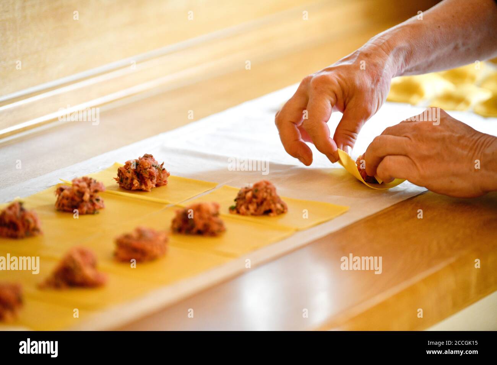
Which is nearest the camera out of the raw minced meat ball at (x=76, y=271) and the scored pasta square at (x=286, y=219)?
raw minced meat ball

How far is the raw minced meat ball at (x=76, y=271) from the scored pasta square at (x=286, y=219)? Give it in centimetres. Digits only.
18.2

